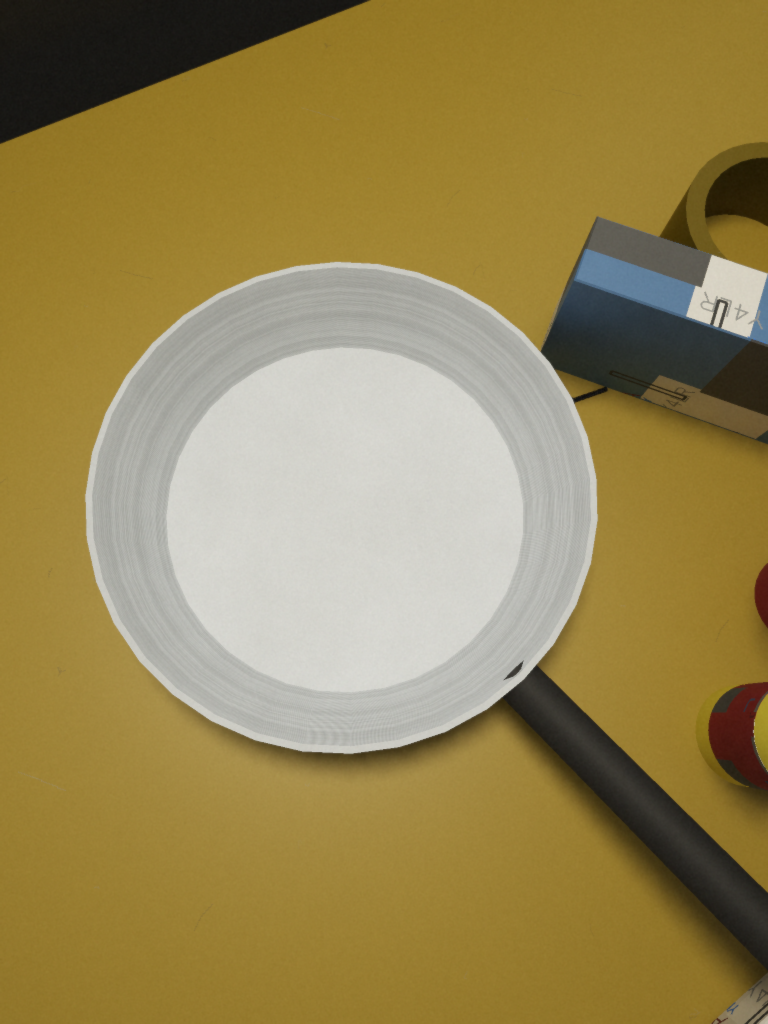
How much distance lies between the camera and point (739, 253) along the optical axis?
44.8 centimetres

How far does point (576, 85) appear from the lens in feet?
1.566

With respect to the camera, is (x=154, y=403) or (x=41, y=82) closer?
(x=154, y=403)

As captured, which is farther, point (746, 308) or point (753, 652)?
point (753, 652)

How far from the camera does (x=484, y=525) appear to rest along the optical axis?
0.398 m

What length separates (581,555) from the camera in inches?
13.96

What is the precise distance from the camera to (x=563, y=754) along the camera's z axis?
1.080 feet

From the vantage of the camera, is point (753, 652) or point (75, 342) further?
point (75, 342)

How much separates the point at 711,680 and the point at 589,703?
63 millimetres

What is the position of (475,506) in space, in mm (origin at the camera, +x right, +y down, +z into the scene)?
(48, -3, 400)

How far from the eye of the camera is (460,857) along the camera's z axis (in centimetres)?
35.9

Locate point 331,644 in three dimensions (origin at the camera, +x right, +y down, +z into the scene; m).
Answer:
(-0.026, 0.066, 0.380)

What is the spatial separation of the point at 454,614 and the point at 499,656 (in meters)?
0.037

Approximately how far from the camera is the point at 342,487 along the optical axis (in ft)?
1.318

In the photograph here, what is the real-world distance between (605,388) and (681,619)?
0.130m

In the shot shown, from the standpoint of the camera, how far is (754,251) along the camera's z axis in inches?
17.66

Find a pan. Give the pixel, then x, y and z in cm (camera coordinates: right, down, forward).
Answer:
[367,533], at (-0.9, 1.1, 39.5)

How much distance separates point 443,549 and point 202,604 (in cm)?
12.5
